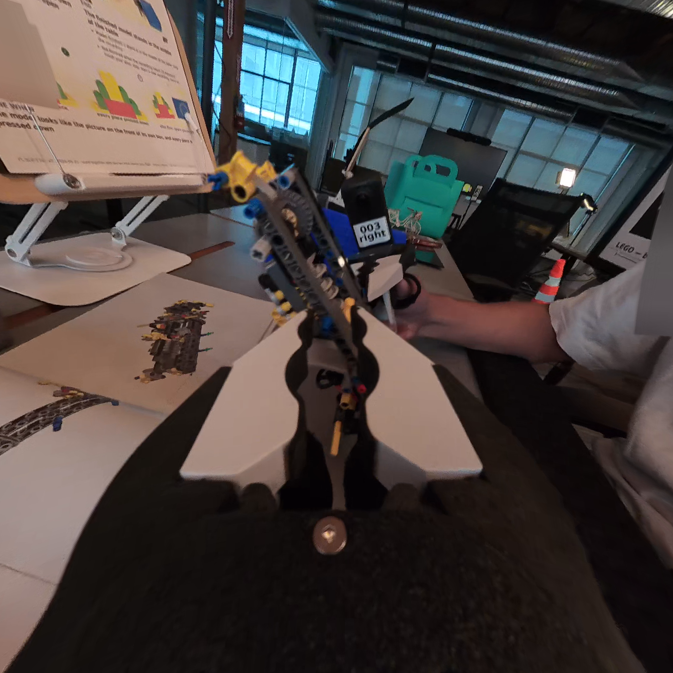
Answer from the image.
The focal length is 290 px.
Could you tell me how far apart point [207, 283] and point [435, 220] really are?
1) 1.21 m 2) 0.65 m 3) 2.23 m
1)
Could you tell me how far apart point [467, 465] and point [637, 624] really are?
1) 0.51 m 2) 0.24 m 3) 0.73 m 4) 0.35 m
2)
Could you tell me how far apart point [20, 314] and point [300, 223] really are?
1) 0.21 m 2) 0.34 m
2)
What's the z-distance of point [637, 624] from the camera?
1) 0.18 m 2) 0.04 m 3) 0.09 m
1)
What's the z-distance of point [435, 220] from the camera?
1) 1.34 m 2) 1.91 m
1)
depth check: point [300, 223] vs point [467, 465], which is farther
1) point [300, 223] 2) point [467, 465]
1)
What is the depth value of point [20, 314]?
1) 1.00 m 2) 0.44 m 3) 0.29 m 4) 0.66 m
3)
